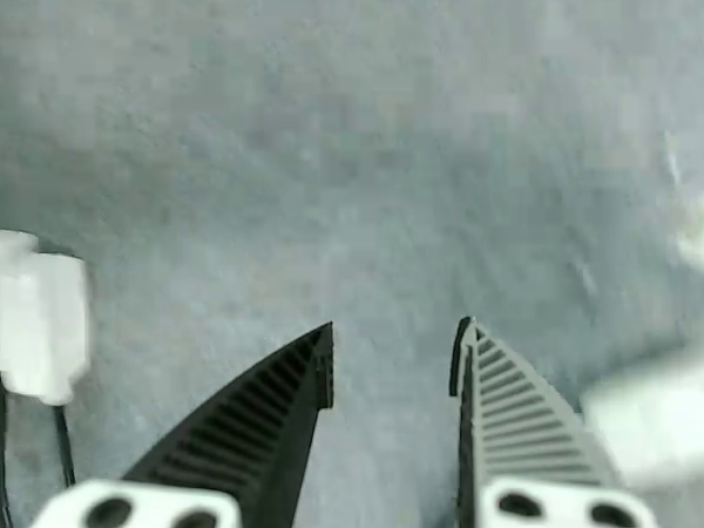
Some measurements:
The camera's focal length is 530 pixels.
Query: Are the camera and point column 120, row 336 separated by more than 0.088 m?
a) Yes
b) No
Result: a
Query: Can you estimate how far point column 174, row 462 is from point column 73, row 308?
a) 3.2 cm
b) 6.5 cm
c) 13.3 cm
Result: c
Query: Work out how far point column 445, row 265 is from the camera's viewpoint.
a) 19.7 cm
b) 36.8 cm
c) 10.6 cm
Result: a
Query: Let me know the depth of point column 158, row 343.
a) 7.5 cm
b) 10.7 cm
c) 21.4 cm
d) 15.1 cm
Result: c
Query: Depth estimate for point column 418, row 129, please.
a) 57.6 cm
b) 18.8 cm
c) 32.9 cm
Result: b
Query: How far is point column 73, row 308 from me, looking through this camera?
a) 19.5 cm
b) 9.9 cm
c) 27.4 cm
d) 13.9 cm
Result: a
